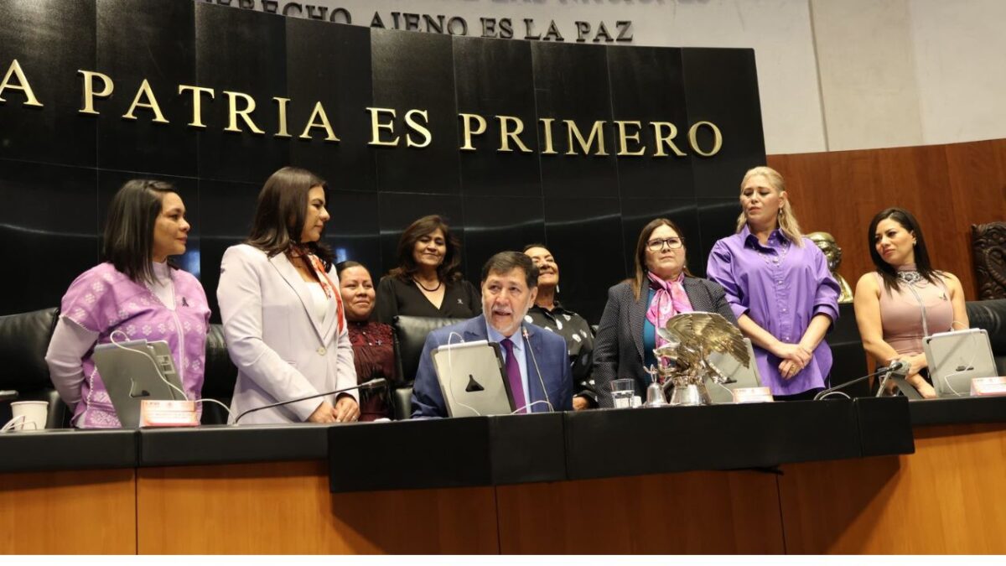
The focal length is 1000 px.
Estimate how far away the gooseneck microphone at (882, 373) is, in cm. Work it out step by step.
Opposite edges: (816, 394), (910, 386)
Real span across the view ≈ 27.4 cm
Span in the image = sqrt((910 - 816)^2 + (394 - 386)^2) = 94 px
Distance = focal length * real span / span in the image = 1000 * 27.4 / 94 = 291.5 cm
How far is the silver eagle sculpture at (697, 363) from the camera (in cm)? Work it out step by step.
Opposite edges: (654, 352), (752, 352)
Real span across the view ≈ 24.6 cm
Span in the image = 752 - 654 = 98 px
Distance = focal length * real span / span in the image = 1000 * 24.6 / 98 = 251.0 cm
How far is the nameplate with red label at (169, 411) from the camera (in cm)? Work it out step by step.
Opposite edges: (139, 413), (199, 413)
Real span across the view ≈ 12.8 cm
Span in the image = 199 - 139 = 60 px
Distance = focal length * real span / span in the image = 1000 * 12.8 / 60 = 213.3 cm
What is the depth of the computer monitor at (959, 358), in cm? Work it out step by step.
Opposite edges: (953, 331), (967, 396)
Real span across the view ≈ 20.4 cm
Span in the image = sqrt((967 - 953)^2 + (396 - 331)^2) = 66 px
Distance = focal length * real span / span in the image = 1000 * 20.4 / 66 = 309.1 cm
